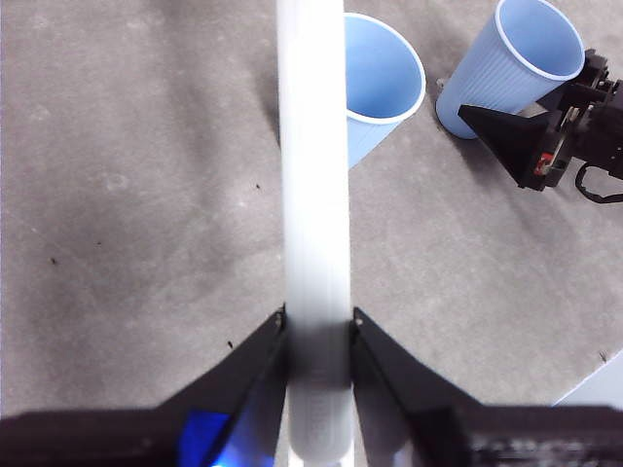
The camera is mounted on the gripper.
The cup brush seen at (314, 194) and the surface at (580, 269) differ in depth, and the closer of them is the cup brush seen at (314, 194).
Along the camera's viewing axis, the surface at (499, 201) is 41.1 centimeters out.
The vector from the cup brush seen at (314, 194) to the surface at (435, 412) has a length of 6.5 centimeters.
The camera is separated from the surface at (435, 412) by 6.5 centimeters.
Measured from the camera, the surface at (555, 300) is 38.9 centimeters away.
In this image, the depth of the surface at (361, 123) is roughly 26.1 centimeters.
